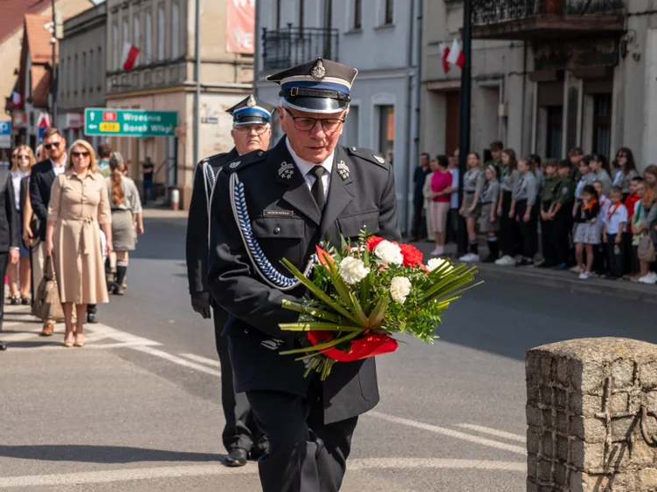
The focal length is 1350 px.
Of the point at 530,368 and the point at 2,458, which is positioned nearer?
the point at 530,368

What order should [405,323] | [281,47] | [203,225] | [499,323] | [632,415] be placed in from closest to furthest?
[405,323], [632,415], [203,225], [499,323], [281,47]

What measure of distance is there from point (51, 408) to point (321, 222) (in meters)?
5.27

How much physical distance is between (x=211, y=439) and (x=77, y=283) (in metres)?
4.71

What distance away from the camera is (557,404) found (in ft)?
18.8

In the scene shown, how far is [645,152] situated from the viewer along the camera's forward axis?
23.5 meters

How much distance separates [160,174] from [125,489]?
158 ft

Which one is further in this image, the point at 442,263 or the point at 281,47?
the point at 281,47

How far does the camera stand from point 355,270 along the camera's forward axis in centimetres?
451

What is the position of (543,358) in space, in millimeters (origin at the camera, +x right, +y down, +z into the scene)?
(924, 482, 5836)

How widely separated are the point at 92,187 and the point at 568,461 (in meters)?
8.17

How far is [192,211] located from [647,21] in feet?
57.4

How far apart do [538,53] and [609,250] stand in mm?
8266

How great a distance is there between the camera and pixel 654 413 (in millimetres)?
5680

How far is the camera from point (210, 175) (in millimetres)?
7699

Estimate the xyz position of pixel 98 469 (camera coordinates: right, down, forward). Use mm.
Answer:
(-1302, 1268, 7594)

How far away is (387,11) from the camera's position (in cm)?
3384

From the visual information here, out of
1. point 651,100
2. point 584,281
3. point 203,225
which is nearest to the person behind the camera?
point 203,225

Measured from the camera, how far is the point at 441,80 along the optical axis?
30801mm

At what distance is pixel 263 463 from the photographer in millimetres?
4728

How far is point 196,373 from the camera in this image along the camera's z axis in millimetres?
11190

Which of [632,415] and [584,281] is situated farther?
[584,281]

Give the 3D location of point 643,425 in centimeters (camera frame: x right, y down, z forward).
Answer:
(130, 74, 565)
